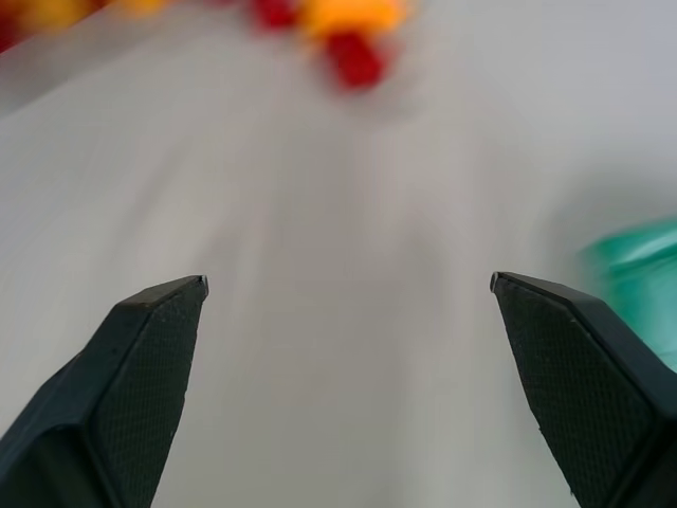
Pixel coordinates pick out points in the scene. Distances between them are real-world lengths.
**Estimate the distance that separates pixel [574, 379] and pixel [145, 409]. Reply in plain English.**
About 7.2cm apart.

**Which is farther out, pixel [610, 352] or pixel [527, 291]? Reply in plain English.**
It's pixel [527, 291].

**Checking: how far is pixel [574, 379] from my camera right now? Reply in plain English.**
It's about 7.0cm away.

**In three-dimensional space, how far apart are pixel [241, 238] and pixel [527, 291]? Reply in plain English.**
They're about 12.3cm apart.

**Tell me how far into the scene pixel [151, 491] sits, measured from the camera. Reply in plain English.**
Close to 7.1cm.

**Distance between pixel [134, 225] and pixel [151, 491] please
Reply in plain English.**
I'd say 13.3cm.

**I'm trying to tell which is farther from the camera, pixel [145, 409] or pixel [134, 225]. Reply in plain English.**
Pixel [134, 225] is the more distant one.

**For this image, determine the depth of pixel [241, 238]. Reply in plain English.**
Looks like 18.0cm.

